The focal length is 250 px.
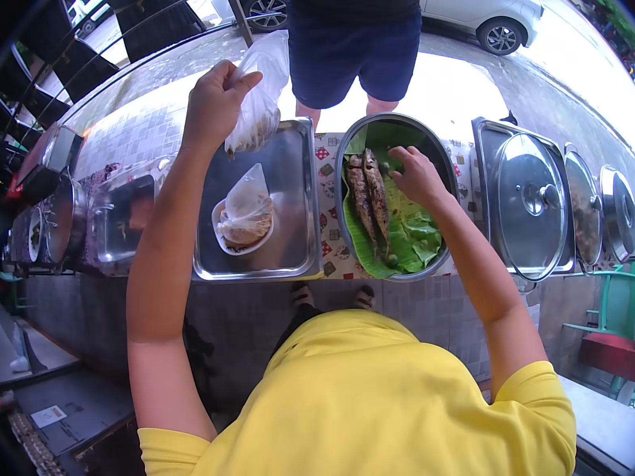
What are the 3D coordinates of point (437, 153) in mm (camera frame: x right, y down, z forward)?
(259, -187, 465)

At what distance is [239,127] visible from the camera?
10.33 inches

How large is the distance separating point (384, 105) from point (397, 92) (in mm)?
80

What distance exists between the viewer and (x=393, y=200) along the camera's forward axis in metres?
0.488

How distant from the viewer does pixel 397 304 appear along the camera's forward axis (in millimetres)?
1284

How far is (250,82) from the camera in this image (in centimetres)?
23.2

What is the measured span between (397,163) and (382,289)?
3.281 feet

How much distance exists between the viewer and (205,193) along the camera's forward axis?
458 mm

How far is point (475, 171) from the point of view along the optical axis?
0.470 m

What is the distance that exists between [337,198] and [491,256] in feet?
0.927

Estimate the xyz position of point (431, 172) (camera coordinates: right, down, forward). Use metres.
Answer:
(0.183, -0.108, 0.354)

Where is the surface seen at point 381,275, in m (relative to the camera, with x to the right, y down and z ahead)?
(0.111, 0.064, 0.413)

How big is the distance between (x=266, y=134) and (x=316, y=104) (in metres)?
0.414

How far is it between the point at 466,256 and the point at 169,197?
0.365 metres

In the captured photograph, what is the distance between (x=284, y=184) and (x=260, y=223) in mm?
210

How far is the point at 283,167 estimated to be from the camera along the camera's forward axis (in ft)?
1.880

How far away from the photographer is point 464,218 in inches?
12.41

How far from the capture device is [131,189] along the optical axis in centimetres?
54.7
